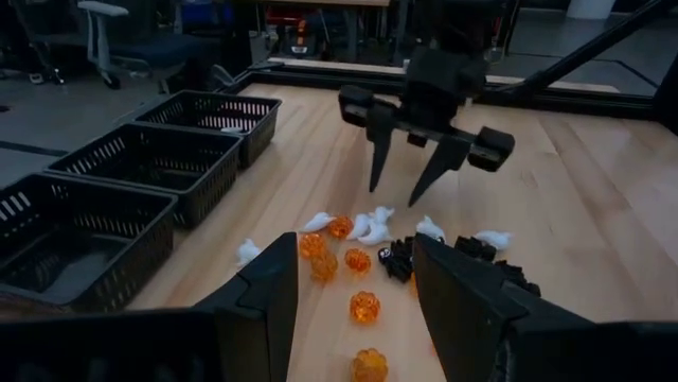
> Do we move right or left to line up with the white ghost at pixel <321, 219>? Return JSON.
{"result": "left"}
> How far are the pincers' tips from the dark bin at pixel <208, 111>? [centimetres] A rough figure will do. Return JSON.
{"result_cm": 45}
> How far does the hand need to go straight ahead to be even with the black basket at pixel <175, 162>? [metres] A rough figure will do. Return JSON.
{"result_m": 0.30}
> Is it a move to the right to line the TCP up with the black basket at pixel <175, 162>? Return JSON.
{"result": false}
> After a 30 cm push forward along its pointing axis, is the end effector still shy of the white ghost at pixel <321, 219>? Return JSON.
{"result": false}
